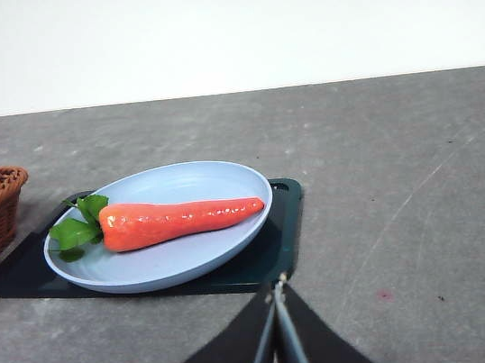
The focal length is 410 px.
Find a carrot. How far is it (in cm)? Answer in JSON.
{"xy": [133, 225], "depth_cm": 33.8}
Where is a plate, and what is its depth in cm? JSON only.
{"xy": [165, 265], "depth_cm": 33.6}
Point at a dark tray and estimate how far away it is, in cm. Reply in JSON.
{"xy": [22, 275], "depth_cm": 35.5}
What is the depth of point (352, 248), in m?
0.333
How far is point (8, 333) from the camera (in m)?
0.306
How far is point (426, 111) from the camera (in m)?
0.549
